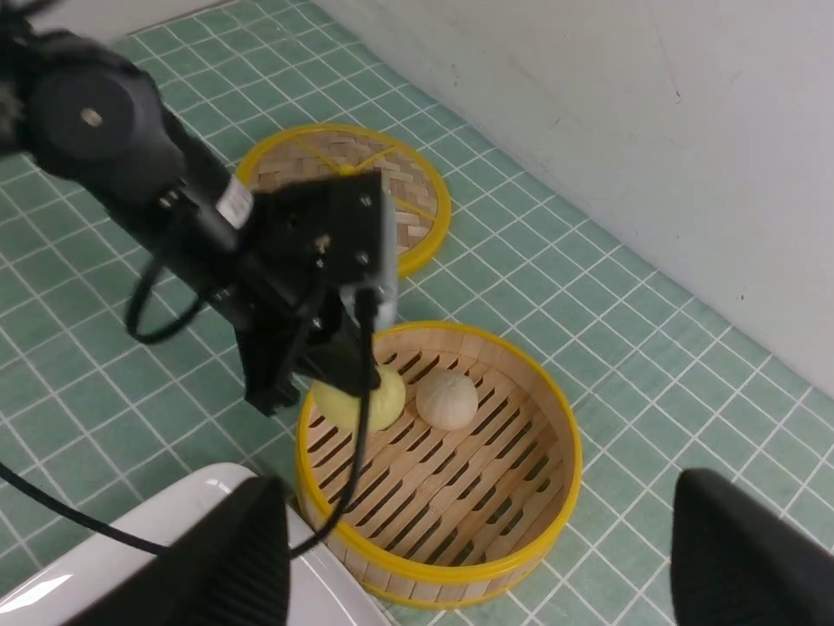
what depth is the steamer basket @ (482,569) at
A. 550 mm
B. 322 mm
A.

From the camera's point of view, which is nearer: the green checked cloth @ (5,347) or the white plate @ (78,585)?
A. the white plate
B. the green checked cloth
A.

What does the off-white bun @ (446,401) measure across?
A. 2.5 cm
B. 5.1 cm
B.

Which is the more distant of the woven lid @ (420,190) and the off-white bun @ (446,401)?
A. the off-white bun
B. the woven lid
B.

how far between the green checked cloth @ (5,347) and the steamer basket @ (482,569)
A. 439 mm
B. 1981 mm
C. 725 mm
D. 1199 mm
A.

